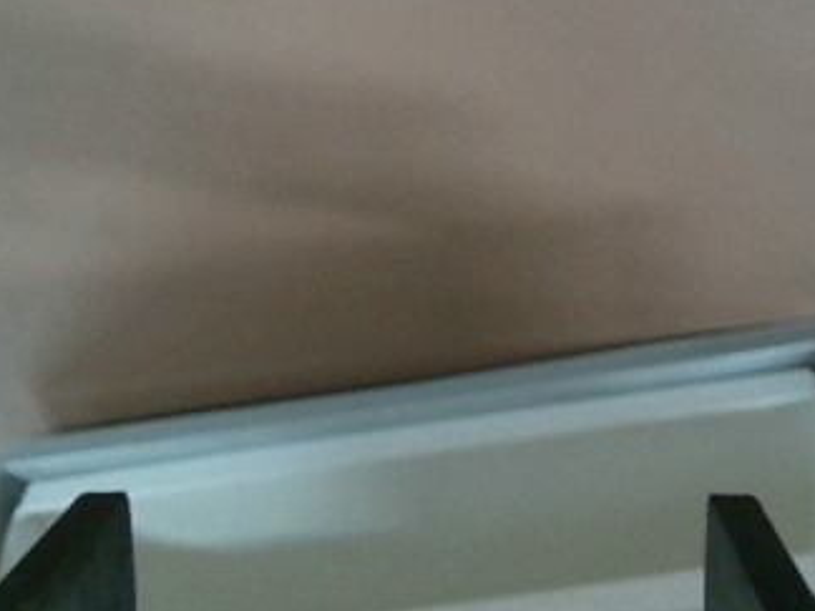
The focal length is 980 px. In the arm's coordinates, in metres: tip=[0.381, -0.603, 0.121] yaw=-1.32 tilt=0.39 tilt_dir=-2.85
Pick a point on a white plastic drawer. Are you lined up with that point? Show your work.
White plastic drawer: at (426, 509)
Where the gripper would land: (433, 186)
Gap right in the picture ≈ -0.006 m
Gap up in the picture ≈ -0.105 m
Picture right, in the arm's axes = (cos(yaw), sin(yaw)) = (cos(-1.32), sin(-1.32)) = (0.248, -0.969)
Picture up, in the arm's axes = (-sin(yaw), cos(yaw)) = (0.969, 0.248)
Move = gap right × picture right + gap up × picture up = -0.006 × (0.248, -0.969) + (-0.105) × (0.969, 0.248) = (-0.103, -0.020) m
Goal = tip + move = (0.381, -0.603) + (-0.103, -0.020) = (0.278, -0.623) m
Distance to move = √((-0.103)² + (-0.020)²) = 0.105 m
Lined up (within 0.02 m)? 0.105 ≥ 0.02, so no
